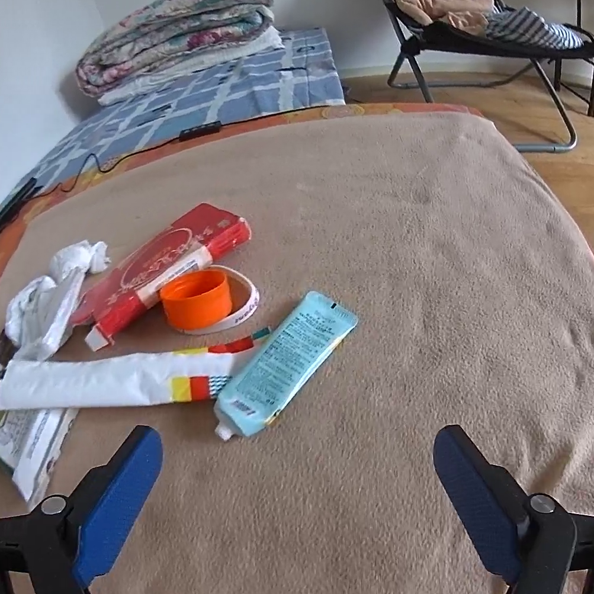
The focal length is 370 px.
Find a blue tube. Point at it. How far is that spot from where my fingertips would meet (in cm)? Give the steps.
Where the fingertips would meet: at (301, 428), depth ~ 12.9 cm
Blue tube: at (288, 360), depth ~ 20.7 cm
Ahead = object depth - fingertip depth = 20.7 - 12.9 = 7.8 cm
Right of the fingertips ~ -0.6 cm
Down from the fingertips ~ -1.8 cm
Total distance = sqrt(ahead**2 + right**2 + down**2) = sqrt(7.8**2 + (-0.6)**2 + (-1.8)**2) = 8.0 cm
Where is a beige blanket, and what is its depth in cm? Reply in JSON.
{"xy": [395, 266], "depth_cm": 24.8}
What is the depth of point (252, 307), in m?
0.243
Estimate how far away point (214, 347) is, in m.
0.230
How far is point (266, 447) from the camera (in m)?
0.190
